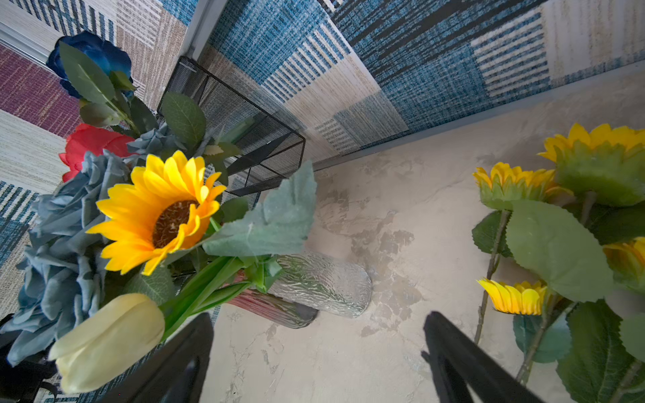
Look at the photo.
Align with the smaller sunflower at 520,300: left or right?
Right
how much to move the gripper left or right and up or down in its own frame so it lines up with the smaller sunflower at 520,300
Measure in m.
Right: 0.192 m, down: 0.089 m
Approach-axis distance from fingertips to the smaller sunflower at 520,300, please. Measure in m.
~0.093 m
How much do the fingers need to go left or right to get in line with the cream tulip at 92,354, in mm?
Left: 106 mm
